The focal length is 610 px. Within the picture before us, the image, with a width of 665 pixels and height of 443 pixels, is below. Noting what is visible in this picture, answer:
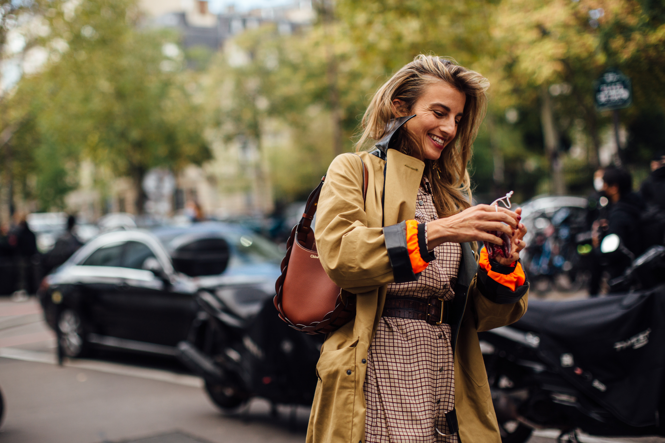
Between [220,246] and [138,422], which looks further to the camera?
[220,246]

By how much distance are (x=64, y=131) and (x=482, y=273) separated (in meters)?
23.8

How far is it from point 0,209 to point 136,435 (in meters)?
54.8

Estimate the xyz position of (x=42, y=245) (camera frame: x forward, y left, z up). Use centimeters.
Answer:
(2594, 1228, -104)

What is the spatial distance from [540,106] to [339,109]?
1199cm

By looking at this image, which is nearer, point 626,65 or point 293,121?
point 626,65

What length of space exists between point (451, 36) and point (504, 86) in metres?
7.52

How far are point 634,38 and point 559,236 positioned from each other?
574cm

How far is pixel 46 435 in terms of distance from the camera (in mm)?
5109

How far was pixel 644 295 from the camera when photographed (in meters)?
3.34

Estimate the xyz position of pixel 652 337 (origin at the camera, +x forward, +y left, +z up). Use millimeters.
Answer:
(3234, -1690, -612)

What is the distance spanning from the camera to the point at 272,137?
4575 cm

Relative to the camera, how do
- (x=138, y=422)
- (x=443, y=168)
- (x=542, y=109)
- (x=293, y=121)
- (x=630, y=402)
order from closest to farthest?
(x=443, y=168) < (x=630, y=402) < (x=138, y=422) < (x=542, y=109) < (x=293, y=121)

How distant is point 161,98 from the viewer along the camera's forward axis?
25062 mm

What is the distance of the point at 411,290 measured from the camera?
1.93m

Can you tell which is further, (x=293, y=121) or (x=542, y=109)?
(x=293, y=121)

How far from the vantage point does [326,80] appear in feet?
78.3

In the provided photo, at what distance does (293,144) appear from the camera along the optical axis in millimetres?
39250

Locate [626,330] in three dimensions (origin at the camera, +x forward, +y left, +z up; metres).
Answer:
(3.31, -1.59, -0.59)

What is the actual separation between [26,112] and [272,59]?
12180mm

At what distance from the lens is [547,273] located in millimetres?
11398

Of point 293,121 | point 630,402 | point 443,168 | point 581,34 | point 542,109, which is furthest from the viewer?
point 293,121

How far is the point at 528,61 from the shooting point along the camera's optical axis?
14500mm
